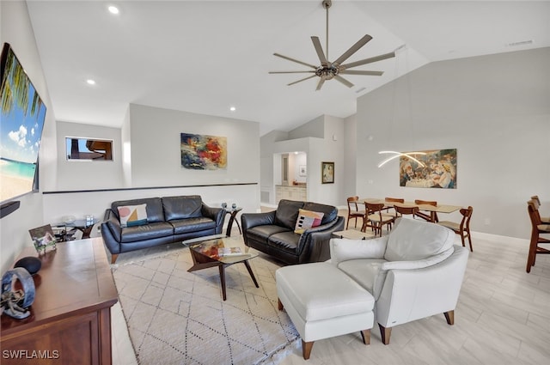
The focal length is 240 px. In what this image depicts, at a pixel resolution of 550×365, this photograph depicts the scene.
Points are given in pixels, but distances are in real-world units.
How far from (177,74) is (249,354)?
4.45 metres

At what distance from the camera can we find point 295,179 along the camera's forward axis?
9.56 m

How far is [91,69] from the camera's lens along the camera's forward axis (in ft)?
12.3

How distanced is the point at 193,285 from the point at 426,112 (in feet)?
20.2

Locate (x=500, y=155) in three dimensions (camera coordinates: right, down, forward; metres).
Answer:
(4.55, -0.55, 4.74)

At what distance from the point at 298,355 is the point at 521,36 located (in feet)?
19.4

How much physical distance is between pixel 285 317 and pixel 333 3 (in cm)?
414

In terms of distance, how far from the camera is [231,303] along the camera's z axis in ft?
8.01

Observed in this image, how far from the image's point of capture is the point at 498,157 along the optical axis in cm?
477

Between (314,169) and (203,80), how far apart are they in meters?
4.66

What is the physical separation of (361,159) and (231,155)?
12.5 feet

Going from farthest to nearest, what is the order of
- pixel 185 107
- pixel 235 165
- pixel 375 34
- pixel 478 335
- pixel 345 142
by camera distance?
1. pixel 345 142
2. pixel 235 165
3. pixel 185 107
4. pixel 375 34
5. pixel 478 335

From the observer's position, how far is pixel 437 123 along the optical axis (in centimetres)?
551

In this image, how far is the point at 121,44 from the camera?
3.32m

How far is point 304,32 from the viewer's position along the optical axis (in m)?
3.91

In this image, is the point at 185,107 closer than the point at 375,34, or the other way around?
the point at 375,34

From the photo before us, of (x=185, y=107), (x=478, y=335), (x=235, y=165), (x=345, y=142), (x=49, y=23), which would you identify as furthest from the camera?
(x=345, y=142)

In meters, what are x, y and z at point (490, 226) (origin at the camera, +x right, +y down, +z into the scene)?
(4.49, 0.91, 4.91)

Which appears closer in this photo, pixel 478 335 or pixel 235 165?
pixel 478 335

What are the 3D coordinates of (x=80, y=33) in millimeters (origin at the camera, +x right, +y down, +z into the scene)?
(-2498, -1908, 3018)

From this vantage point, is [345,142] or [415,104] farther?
[345,142]

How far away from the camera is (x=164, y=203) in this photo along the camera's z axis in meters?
4.46

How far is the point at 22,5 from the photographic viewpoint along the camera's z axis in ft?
7.46
